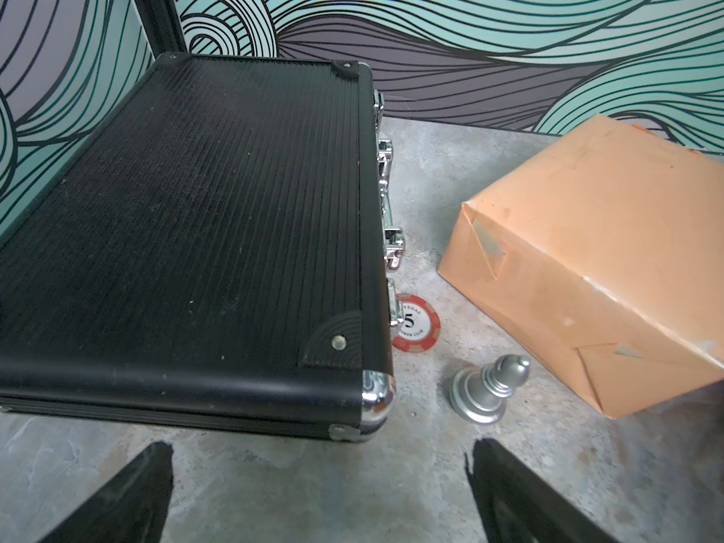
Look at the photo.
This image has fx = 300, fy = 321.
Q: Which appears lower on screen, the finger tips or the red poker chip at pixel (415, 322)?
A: The finger tips are lower in the image.
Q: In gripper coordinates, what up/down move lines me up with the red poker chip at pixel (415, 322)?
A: In gripper coordinates, the vertical correction needed to align with the red poker chip at pixel (415, 322) is 2.5 centimetres down.
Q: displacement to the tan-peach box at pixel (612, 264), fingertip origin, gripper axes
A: That's 14.1 centimetres right, 2.7 centimetres up and 7.2 centimetres forward.
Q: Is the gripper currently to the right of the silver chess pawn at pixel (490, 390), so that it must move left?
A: No.
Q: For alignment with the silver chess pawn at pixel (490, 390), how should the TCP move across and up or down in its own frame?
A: To line the gripper up with the silver chess pawn at pixel (490, 390) in its own frame, it should move 8.0 centimetres right and 2.2 centimetres down.
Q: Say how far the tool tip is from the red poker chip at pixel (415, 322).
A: Something like 12.0 centimetres.
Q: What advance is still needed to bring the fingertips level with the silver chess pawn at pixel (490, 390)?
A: 4.3 centimetres along the approach axis.
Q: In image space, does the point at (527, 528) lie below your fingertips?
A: Yes.
